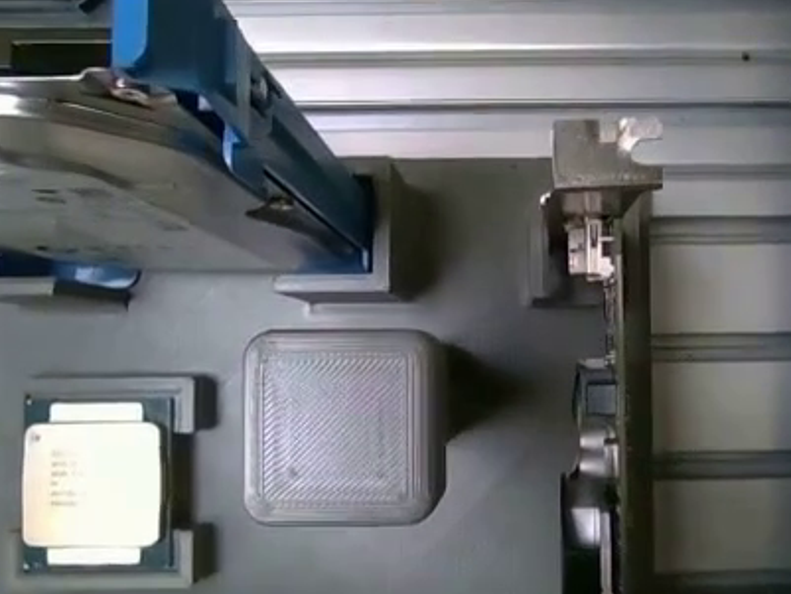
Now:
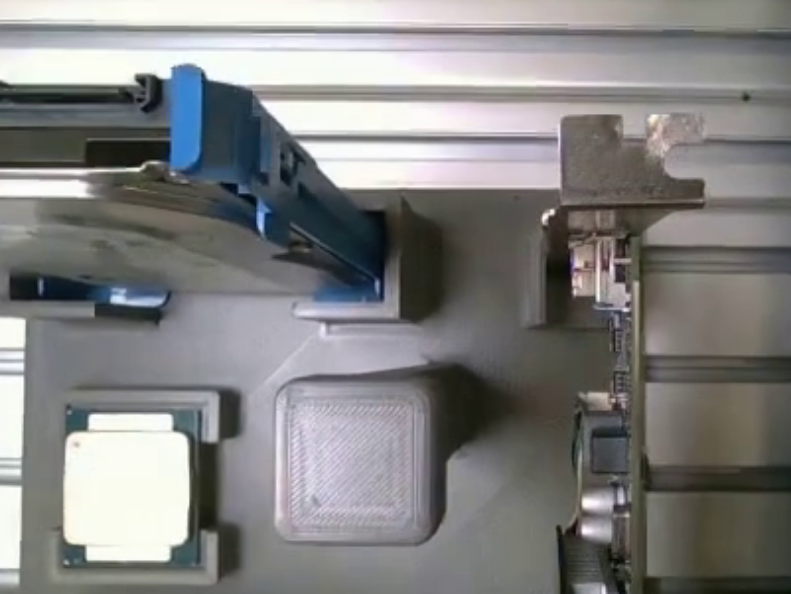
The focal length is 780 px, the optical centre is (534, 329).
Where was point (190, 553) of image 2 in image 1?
[162, 554]
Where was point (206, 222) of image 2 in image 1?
[165, 156]
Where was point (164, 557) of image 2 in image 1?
[134, 559]
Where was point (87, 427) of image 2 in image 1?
[49, 418]
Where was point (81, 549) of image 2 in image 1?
[42, 552]
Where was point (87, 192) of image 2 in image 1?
[18, 108]
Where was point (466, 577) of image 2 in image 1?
[463, 574]
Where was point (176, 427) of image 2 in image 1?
[147, 417]
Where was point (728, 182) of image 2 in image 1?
[731, 148]
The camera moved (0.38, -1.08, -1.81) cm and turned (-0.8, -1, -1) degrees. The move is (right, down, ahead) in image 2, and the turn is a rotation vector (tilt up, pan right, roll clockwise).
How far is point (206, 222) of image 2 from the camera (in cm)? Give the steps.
In image 1: (165, 156)
Lens distortion: small
Corrected for the turn = (165, 156) rotated by (0.8, 1, 1) degrees = (184, 140)
Shift in y = 140 − 222 = -82 px
Pixels from centre = 140 − 329 = -189 px
Depth = (focal length × move down − pixels from centre × move ahead) / shift = (780 × (-1.08) − (-189) × (-1.81)) / (-82) = (-842.4 − 342.09) / (-82) = -1184.49 / (-82) = 14.4 cm
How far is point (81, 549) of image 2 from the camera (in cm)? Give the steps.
In image 1: (42, 552)
Lens distortion: small
Corrected for the turn = (42, 552) rotated by (0.8, 1, 1) degrees = (59, 530)
Shift in x = 59 − 81 = -22 px
Pixels from centre = 59 − 534 = -475 px
Depth = (focal length × move right − pixels from centre × move ahead) / shift = (780 × 0.38 − (-475) × (-1.81)) / (-22) = (296.4 − 859.75) / (-22) = -563.35 / (-22) = 25.6 cm
